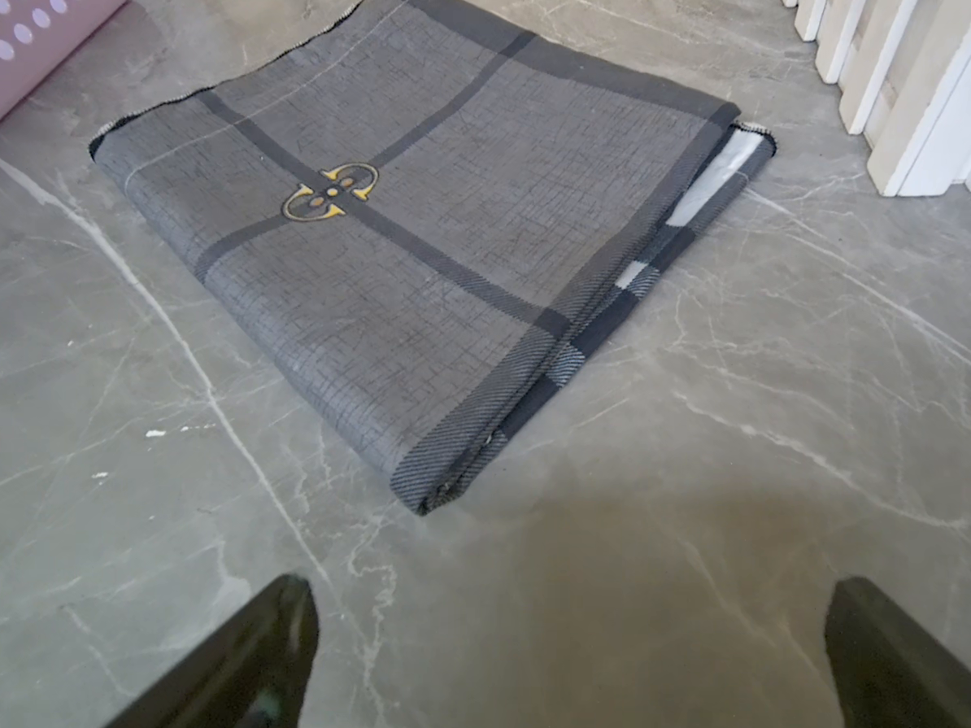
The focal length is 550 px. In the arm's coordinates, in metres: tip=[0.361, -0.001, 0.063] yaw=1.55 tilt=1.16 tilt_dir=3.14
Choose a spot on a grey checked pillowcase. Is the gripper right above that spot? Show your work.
Grey checked pillowcase: at (420, 222)
Where the gripper would land: (565, 663)
Offset right in the picture: about -0.060 m
Offset up in the picture: about 0.147 m
Picture right, in the arm's axes = (cos(yaw), sin(yaw)) = (cos(1.55), sin(1.55)) = (0.021, 1.000)
Picture up, in the arm's axes = (-sin(yaw), cos(yaw)) = (-1.000, 0.021)
Move = offset right * picture right + offset up * picture up = -0.060 * (0.021, 1.000) + 0.147 * (-1.000, 0.021) = (-0.148, -0.057) m
New position = tip + move = (0.361, -0.001) + (-0.148, -0.057) = (0.213, -0.058) m
Distance to move = sqrt((-0.148)^2 + (-0.057)^2) = 0.159 m
Lined up (within 0.02 m)? 0.159 >= 0.02, so no
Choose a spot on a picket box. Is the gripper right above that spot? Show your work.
Picket box: at (947, 54)
Where the gripper would land: (565, 663)
Offset right in the picture: about 0.132 m
Offset up in the picture: about 0.157 m
Picture right, in the arm's axes = (cos(yaw), sin(yaw)) = (cos(1.55), sin(1.55)) = (0.021, 1.000)
Picture up, in the arm's axes = (-sin(yaw), cos(yaw)) = (-1.000, 0.021)
Move = offset right * picture right + offset up * picture up = 0.132 * (0.021, 1.000) + 0.157 * (-1.000, 0.021) = (-0.154, 0.135) m
New position = tip + move = (0.361, -0.001) + (-0.154, 0.135) = (0.207, 0.134) m
Distance to move = sqrt((-0.154)^2 + 0.135^2) = 0.205 m
Lined up (within 0.02 m)? 0.205 >= 0.02, so no
